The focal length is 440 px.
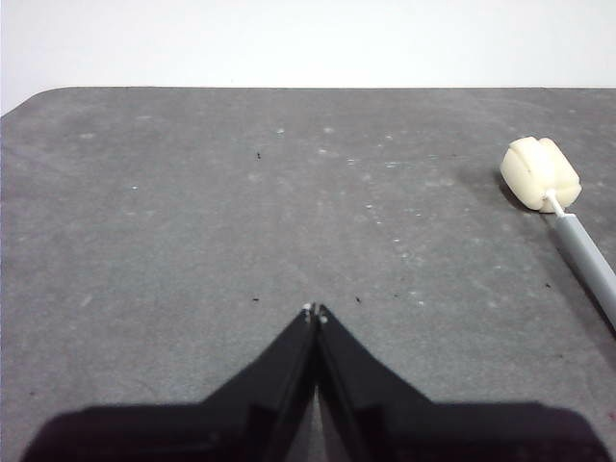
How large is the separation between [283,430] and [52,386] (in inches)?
8.63

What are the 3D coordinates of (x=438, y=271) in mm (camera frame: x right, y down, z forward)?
(95, 31, 339)

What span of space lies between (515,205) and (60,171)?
46.0cm

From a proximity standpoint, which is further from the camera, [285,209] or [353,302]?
[285,209]

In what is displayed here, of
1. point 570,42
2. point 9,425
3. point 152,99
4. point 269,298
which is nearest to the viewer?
point 9,425

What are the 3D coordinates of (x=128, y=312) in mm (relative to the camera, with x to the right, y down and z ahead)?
(-124, 53, 290)

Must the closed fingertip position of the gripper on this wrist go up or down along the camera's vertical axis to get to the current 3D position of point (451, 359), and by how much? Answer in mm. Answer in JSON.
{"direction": "down", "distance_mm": 51}

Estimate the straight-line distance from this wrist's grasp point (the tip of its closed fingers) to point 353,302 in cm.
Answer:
17.7

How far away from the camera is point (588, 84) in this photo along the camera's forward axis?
77.0 cm

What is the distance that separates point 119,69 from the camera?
0.686 meters

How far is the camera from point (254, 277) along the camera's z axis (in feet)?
1.060

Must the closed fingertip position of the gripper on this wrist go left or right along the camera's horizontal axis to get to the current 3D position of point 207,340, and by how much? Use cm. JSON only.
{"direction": "left", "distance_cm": 6.7}

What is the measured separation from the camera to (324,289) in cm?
31.6

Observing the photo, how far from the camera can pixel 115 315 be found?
287 millimetres

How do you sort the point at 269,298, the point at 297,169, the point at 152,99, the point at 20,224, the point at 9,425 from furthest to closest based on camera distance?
the point at 152,99
the point at 297,169
the point at 20,224
the point at 269,298
the point at 9,425

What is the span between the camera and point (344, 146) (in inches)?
21.02

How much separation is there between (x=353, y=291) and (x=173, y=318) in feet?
0.408

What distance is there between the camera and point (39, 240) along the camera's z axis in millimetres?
352

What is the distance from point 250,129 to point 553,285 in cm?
39.7

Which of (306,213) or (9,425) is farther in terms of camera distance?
(306,213)

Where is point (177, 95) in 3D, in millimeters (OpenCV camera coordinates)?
(-211, -208, 670)

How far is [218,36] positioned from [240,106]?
0.127 meters

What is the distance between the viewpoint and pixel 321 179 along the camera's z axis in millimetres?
460

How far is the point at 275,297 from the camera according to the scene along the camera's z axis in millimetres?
306

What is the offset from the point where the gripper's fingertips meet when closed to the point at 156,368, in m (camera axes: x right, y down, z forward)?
(-0.092, 0.052, 0.121)

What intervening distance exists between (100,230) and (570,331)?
0.363m
